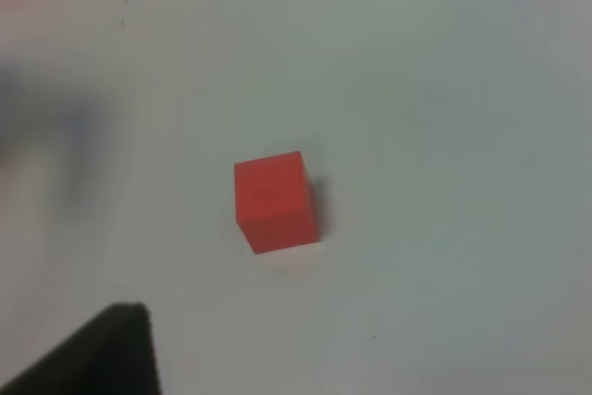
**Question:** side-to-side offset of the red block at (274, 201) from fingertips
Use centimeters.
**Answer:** left: 4.3 cm

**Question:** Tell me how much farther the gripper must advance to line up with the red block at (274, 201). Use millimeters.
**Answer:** roughly 235 mm

